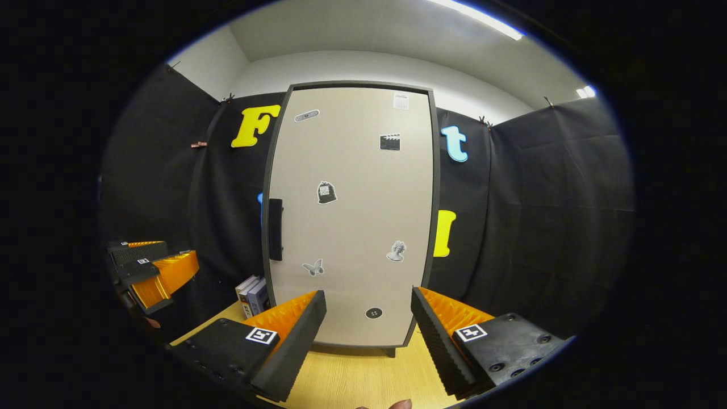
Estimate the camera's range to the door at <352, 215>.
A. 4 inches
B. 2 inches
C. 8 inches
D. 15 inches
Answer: D.
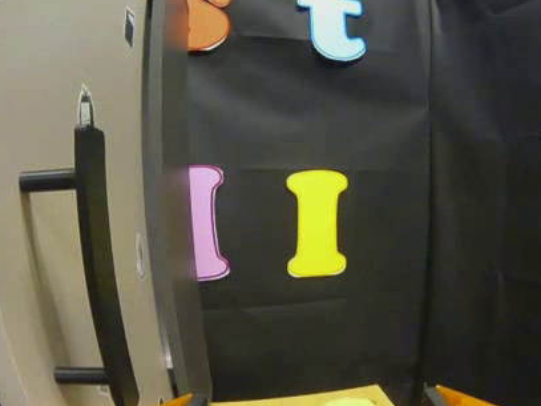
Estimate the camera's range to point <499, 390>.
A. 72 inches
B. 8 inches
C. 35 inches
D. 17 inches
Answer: C.
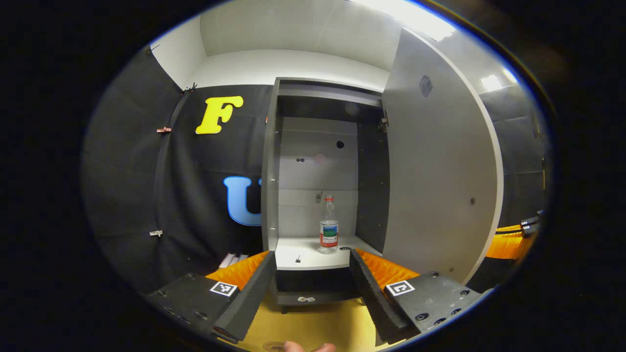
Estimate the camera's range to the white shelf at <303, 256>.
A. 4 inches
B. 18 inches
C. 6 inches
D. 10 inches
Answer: B.
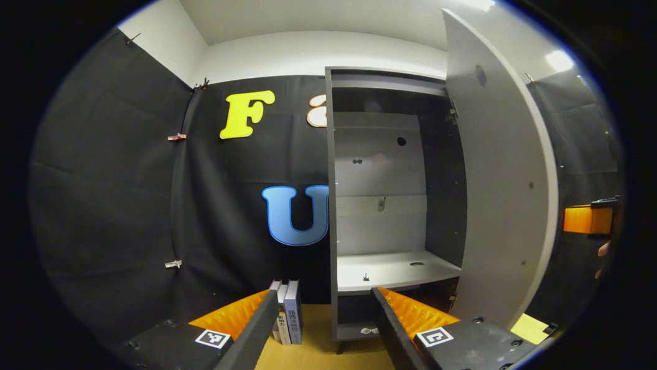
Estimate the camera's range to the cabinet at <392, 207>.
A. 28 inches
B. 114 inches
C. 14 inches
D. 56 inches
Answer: A.
